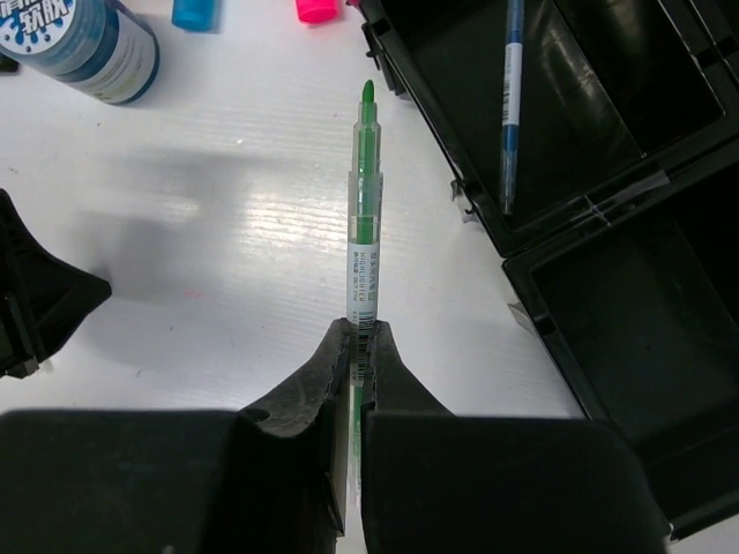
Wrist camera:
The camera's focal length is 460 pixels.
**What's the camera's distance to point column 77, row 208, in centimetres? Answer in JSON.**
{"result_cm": 32.3}

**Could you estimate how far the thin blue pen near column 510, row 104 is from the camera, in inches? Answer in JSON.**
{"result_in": 10.5}

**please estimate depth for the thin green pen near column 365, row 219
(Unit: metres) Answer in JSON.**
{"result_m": 0.132}

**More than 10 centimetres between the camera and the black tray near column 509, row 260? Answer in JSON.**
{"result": true}

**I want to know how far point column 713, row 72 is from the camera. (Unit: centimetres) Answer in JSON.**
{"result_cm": 19.1}

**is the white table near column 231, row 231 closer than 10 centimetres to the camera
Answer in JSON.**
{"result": false}

